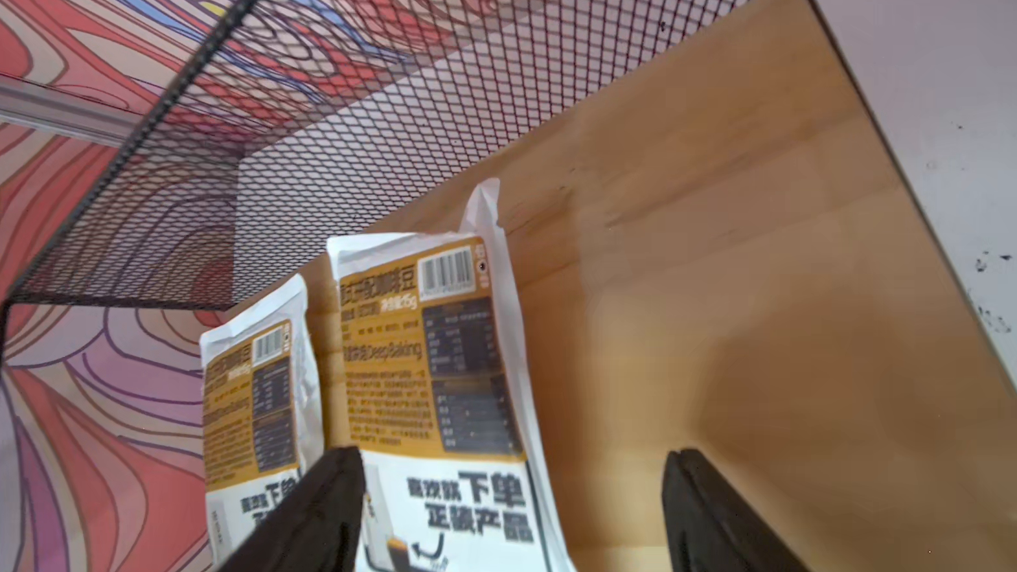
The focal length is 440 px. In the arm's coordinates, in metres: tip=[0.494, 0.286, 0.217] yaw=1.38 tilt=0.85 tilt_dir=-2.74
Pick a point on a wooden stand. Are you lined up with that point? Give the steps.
Wooden stand: at (751, 320)
Going straight down, the gripper lands at: (589, 441)
Error right in the image ≈ 0.044 m
Error up in the image ≈ 0.031 m
Image right, in the arm's axes = (cos(yaw), sin(yaw)) = (cos(1.38), sin(1.38)) = (0.190, 0.982)
Image up, in the arm's axes = (-sin(yaw), cos(yaw)) = (-0.982, 0.190)
Move = error right × image right + error up × image up = 0.044 × (0.190, 0.982) + 0.031 × (-0.982, 0.190) = (-0.022, 0.049) m
Goal = tip + move = (0.494, 0.286) + (-0.022, 0.049) = (0.472, 0.335) m
Length of the move = √((-0.022)² + 0.049²) = 0.054 m
Lined up (within 0.02 m)? 0.054 ≥ 0.02, so no
